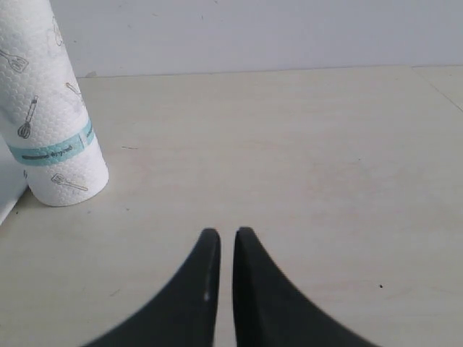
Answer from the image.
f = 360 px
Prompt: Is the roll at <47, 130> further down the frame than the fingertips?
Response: No.

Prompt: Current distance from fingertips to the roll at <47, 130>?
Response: About 10.9 inches straight-line.

